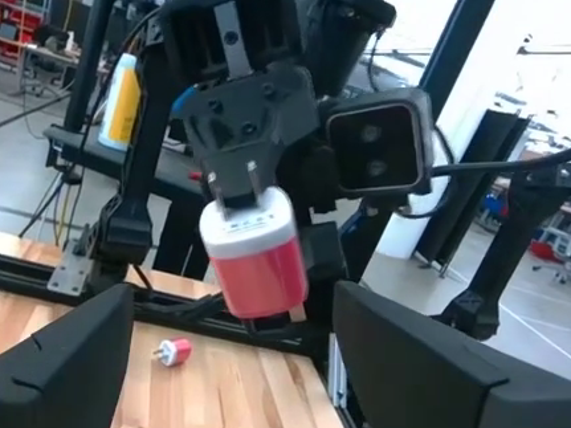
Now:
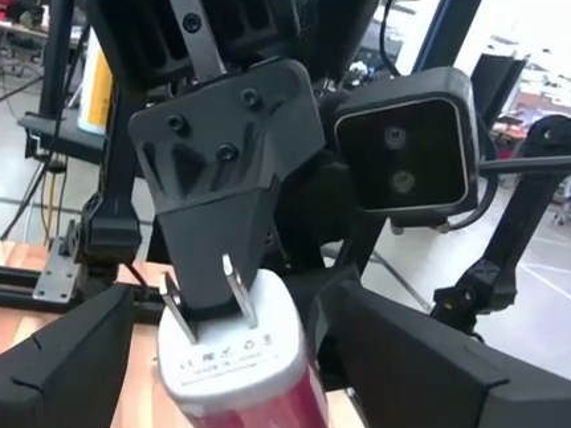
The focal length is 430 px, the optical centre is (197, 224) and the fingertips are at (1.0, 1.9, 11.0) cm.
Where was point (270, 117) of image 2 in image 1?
[281, 103]
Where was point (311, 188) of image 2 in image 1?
[308, 165]
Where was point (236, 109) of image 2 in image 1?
[257, 97]
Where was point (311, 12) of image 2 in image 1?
[315, 43]
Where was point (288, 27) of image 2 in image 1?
[296, 46]
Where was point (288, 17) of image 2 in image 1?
[296, 39]
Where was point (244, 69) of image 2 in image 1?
[264, 71]
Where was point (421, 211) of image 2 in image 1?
[388, 191]
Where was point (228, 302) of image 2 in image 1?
[249, 193]
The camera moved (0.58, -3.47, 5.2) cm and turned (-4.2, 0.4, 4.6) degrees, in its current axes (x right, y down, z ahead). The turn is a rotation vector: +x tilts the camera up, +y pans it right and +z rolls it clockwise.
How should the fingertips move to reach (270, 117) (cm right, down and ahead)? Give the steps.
Match in image 1: (281, 103)
Lens distortion: small
With the camera's turn undone = (281, 103) rotated by (4.2, -0.4, -4.6) degrees = (268, 62)
Shift in y = 62 - 117 = -55 px
Pixels from centre = 62 - 224 = -162 px
Depth = (focal length * move down - pixels from centre * move ahead) / shift = (430 * (-3.47) - (-162) * 5.2) / (-55) = (-1492.1 - (-842.4)) / (-55) = -649.7 / (-55) = 11.8 cm
Right of the camera = (x - centre x) * depth / focal length = (270 - 197) * 11.8 / 430 = 2.0 cm
Down from the camera = (y - centre y) * depth / focal length = (117 - 224) * 11.8 / 430 = -2.9 cm
Offset = (right, down, depth) - fingertips = (2.0, -2.9, 11.8) - (1.0, 1.9, 11.0) = (1.0, -4.8, 0.8) cm
Between the fingers? no
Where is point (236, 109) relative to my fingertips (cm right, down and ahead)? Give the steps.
Match in image 1: (257, 97)
Lens distortion: small
With the camera's turn undone = (257, 97) rotated by (4.2, -0.4, -4.6) degrees = (244, 58)
Shift in y = 58 - 109 = -51 px
Pixels from centre = 58 - 224 = -166 px
Depth = (focal length * move down - pixels from centre * move ahead) / shift = (430 * (-3.47) - (-166) * 5.2) / (-51) = (-1492.1 - (-863.2)) / (-51) = -628.9 / (-51) = 12.3 cm
Right of the camera = (x - centre x) * depth / focal length = (236 - 197) * 12.3 / 430 = 1.1 cm
Down from the camera = (y - centre y) * depth / focal length = (109 - 224) * 12.3 / 430 = -3.3 cm
Offset = (right, down, depth) - fingertips = (1.1, -3.3, 12.3) - (1.0, 1.9, 11.0) = (0.1, -5.2, 1.3) cm
Between the fingers? no
